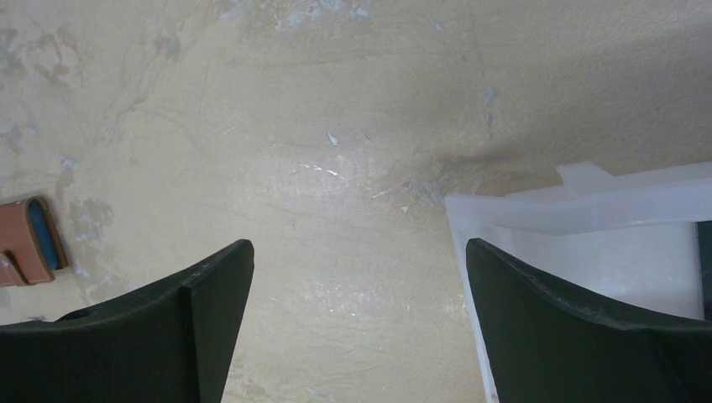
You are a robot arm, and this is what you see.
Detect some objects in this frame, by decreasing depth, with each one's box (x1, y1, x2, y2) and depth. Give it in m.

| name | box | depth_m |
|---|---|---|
| brown leather wallet | [0, 196, 68, 285] | 0.321 |
| white plastic bin | [445, 162, 712, 403] | 0.170 |

